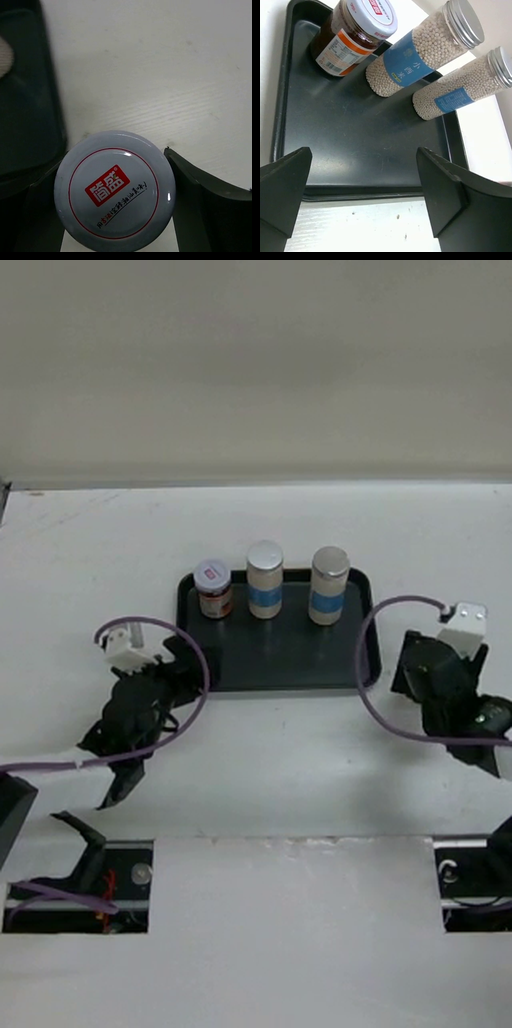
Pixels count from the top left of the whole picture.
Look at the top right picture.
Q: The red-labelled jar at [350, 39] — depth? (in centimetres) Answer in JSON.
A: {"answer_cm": 20.5}
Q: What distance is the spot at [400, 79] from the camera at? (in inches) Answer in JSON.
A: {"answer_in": 10.8}
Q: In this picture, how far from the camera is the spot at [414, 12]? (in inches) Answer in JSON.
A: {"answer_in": 20.0}
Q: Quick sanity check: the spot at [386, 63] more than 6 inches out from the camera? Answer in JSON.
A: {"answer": true}
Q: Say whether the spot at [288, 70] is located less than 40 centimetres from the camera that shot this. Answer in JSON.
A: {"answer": true}
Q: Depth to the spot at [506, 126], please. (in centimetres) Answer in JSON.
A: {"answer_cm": 77.1}
